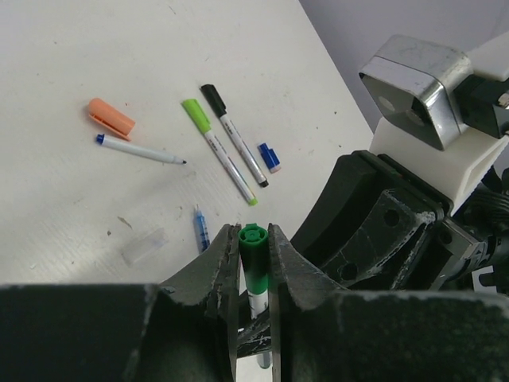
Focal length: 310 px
At a constant speed, which of the blue cap located at 271,159 or the orange cap located at 103,113 would the camera reach sooner if heading straight for it?
Answer:
The orange cap
If you removed whichever of the blue cap located at 271,159 or the orange cap located at 103,113 is further right in the image, which would remain?
Answer:
The orange cap
If the robot clears objects from left to right in the image, which does it pick first, the light green pen located at 192,105 or the blue cap located at 271,159?
Answer:
The light green pen
In a frame centered on the light green pen located at 192,105 with image x pointing right, is the x coordinate of the orange cap located at 103,113 positive or negative?
Answer:
Negative
From the camera's view, which side of the gripper, right or left, is the same side the blue pen located at 202,232 is on?
Answer:
Left
If you push the blue pen located at 202,232 sideways from its left side, as seen from the camera, does it move toward the gripper or away from the gripper?
Answer:
Toward the gripper
